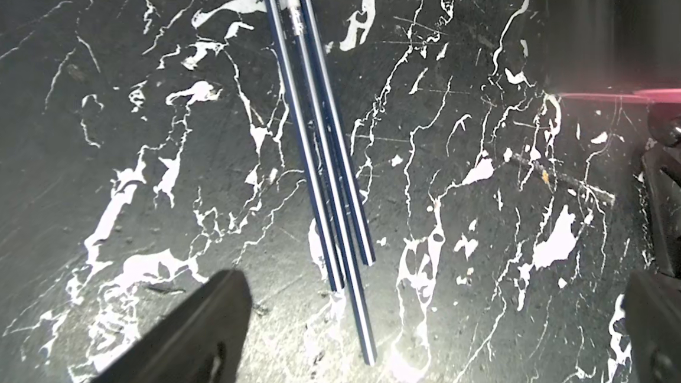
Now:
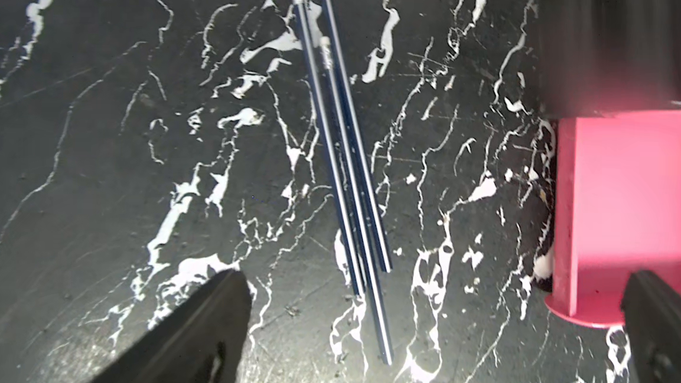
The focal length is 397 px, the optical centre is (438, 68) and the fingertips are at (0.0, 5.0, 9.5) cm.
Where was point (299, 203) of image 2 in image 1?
[266, 190]
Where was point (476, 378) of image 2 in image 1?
[468, 374]
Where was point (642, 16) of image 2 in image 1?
out of view
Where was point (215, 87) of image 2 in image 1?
[161, 57]
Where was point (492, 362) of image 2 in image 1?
[485, 356]
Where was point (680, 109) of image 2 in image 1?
out of view
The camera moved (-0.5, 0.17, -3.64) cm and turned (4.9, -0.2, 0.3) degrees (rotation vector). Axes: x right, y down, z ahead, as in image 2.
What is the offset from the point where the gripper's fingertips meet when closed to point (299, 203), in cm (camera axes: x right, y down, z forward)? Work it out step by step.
In image 1: (266, 190)
Lens distortion: small
With the camera's turn undone = (266, 190) rotated by (-4.9, 0.2, -0.3) degrees = (263, 229)
Shift in x = 263 - 299 = -36 px
Pixels from centre = 263 - 438 = -175 px
Depth = (focal length · move right - pixels from centre · move ahead) / shift = (397 · (-0.5) - (-175) · (-3.64)) / (-36) = (-198.5 - 637) / (-36) = -835.5 / (-36) = 23.2 cm
Right of the camera ≈ -8.2 cm
Down from the camera ≈ 7.4 cm
From the fingertips = (right, down, depth) - fingertips = (-8.2, 7.4, 23.2) - (0.0, 5.0, 9.5) = (-8.2, 2.4, 13.7) cm
Would the fingertips close on that exact spot? no
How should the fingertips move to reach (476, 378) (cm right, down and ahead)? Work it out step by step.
In image 1: (468, 374)
Lens distortion: small
With the camera's turn undone = (468, 374) rotated by (-4.9, 0.2, -0.3) degrees = (474, 432)
Shift in y = 432 - 378 = 54 px
Pixels from centre = 432 - 68 = 364 px
Depth = (focal length · move down - pixels from centre · move ahead) / shift = (397 · 0.17 - 364 · (-3.64)) / 54 = (67.49 - (-1324.96)) / 54 = 1392.45 / 54 = 25.8 cm
Right of the camera ≈ 2.5 cm
Down from the camera ≈ 18.9 cm
From the fingertips = (right, down, depth) - fingertips = (2.5, 18.9, 25.8) - (0.0, 5.0, 9.5) = (2.5, 13.9, 16.3) cm
Would the fingertips close on that exact spot? no
